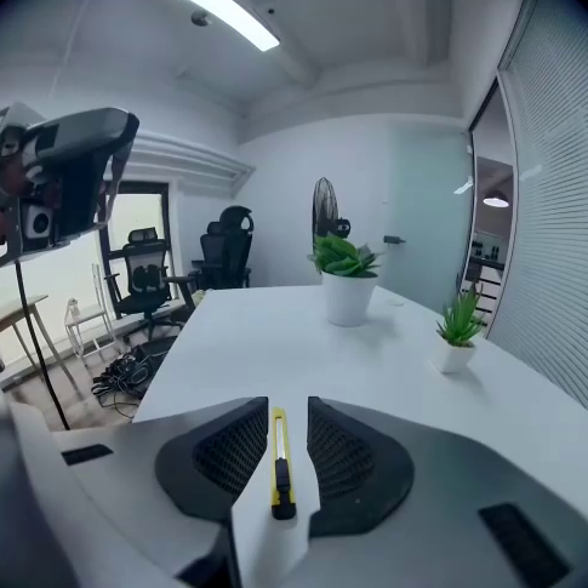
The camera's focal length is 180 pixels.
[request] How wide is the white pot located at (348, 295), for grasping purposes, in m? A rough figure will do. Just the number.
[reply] 0.08
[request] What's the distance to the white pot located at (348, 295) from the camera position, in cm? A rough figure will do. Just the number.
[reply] 31
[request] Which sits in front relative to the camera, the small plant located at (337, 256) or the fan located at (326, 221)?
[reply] small plant
